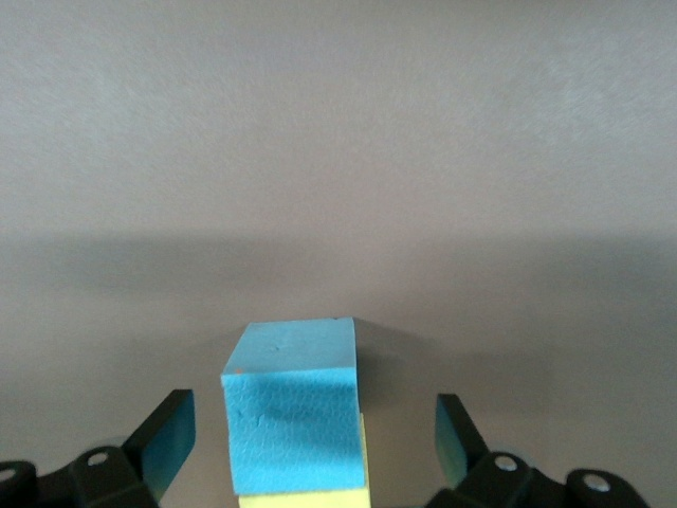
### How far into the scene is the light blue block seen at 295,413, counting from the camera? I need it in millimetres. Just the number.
176

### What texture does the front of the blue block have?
It has a bumpy, wrinkled texture.

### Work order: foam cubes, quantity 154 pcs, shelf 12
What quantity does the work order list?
The work order lists 154 pcs.

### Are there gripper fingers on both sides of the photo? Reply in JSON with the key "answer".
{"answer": "yes"}

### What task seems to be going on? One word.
Stacking

